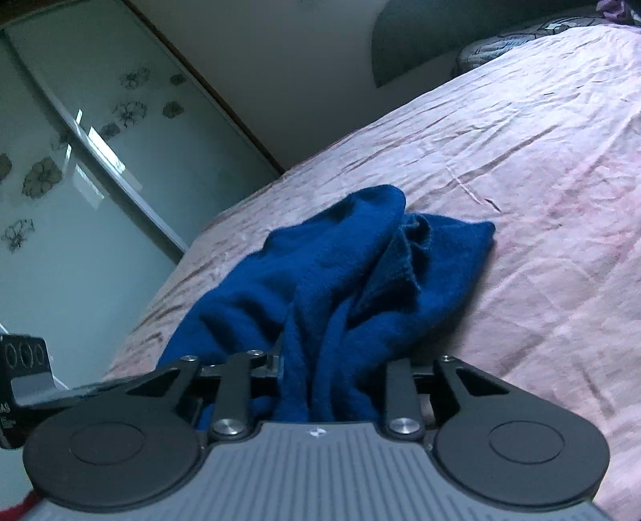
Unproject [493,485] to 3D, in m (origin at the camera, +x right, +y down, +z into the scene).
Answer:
(0.030, 0.038, 0.035)

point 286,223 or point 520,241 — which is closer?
point 520,241

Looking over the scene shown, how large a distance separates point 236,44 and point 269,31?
19.3cm

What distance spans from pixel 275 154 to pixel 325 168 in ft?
3.901

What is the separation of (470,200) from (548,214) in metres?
0.064

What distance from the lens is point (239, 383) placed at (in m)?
0.075

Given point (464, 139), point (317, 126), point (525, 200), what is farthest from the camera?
point (317, 126)

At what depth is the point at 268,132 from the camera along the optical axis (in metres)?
1.477

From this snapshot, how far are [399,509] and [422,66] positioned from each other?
1.383 meters

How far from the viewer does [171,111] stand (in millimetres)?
1143

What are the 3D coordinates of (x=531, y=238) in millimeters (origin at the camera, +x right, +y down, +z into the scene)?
(113, -16, 129)

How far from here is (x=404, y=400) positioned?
67 mm

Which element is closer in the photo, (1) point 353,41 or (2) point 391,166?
(2) point 391,166

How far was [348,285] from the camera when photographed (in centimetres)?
13.3

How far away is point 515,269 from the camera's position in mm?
125

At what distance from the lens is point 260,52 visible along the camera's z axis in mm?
1154

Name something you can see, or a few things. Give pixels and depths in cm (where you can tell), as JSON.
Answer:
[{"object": "flowered glass wardrobe door", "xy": [80, 160]}, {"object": "wrinkled pink sheet", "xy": [521, 160], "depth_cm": 17.3}]

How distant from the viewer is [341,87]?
47.00 inches
